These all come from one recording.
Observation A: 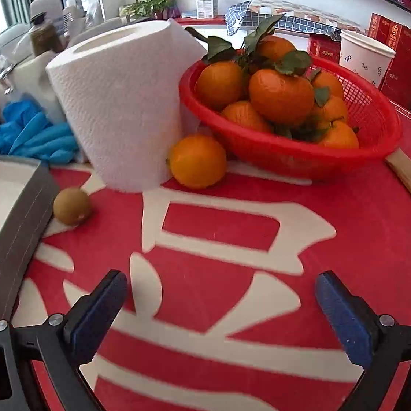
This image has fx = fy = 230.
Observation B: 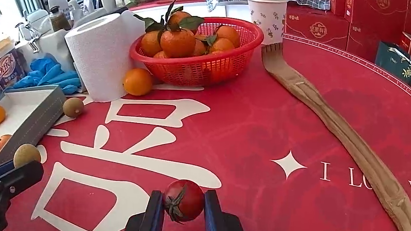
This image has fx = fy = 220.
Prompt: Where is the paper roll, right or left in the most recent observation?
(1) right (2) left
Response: (2) left

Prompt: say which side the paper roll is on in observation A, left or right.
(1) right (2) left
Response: (2) left

